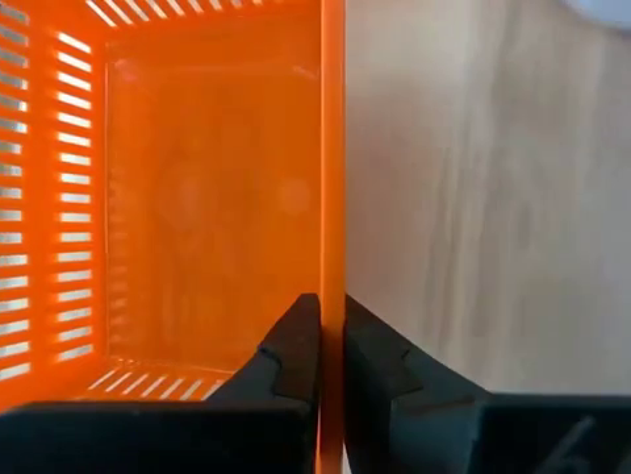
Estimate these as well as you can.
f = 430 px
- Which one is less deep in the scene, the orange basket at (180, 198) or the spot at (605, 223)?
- It's the spot at (605, 223).
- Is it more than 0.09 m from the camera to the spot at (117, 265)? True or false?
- True
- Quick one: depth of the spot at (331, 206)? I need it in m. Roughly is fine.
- Looks like 0.09 m.
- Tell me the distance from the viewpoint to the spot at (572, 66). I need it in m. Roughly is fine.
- Estimated at 0.15 m.
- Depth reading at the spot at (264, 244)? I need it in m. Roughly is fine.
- I'd say 0.16 m.
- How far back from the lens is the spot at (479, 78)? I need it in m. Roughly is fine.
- Estimated at 0.16 m.
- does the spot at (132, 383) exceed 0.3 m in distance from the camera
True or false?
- False
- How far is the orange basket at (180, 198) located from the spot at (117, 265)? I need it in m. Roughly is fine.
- roughly 0.04 m
